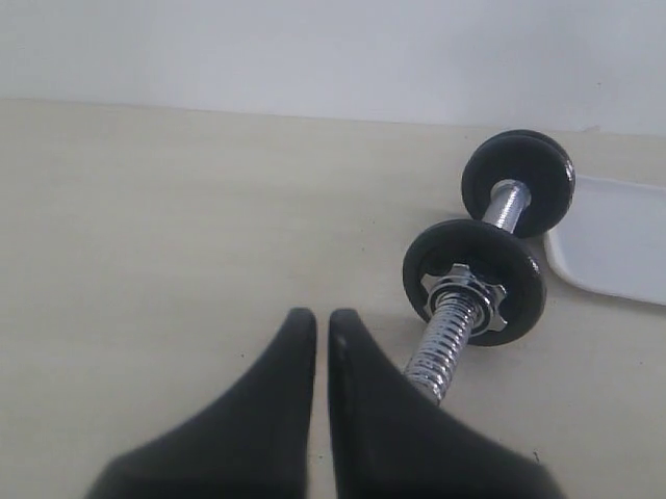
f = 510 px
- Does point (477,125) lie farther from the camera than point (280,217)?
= yes
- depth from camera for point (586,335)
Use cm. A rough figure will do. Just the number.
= 37
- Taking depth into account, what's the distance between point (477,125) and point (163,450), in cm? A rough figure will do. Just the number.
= 68
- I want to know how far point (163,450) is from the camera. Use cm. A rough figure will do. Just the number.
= 6
